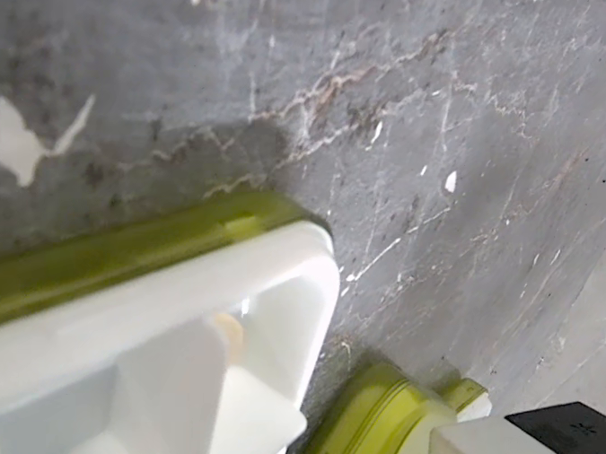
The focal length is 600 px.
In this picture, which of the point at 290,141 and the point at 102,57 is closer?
the point at 102,57

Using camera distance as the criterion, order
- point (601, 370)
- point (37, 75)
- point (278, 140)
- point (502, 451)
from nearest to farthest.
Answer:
point (37, 75)
point (278, 140)
point (502, 451)
point (601, 370)

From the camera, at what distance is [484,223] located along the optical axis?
0.677ft

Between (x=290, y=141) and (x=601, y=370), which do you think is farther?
(x=601, y=370)

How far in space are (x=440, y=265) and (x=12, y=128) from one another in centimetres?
15.2

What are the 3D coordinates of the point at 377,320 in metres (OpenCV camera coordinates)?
(0.019, 0.024, 0.171)

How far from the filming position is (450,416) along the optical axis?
0.608ft

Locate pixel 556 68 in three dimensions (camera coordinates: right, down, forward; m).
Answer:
(0.072, -0.044, 0.188)

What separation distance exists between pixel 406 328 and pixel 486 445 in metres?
0.057

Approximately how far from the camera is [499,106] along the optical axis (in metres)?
0.165

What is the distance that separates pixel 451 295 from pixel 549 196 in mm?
77

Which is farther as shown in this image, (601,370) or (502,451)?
(601,370)

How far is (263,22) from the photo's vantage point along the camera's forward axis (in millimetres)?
79

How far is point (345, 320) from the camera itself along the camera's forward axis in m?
0.152

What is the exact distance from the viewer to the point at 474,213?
0.634 ft

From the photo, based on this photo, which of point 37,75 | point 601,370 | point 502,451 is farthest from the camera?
point 601,370

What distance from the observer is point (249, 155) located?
9.0cm

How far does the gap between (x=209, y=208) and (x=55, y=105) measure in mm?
32

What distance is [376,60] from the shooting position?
0.348 ft

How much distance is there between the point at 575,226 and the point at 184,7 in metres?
0.322

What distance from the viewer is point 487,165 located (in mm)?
180

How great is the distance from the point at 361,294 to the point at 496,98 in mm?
58

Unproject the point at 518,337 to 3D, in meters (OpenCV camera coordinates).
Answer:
(0.125, 0.062, 0.384)
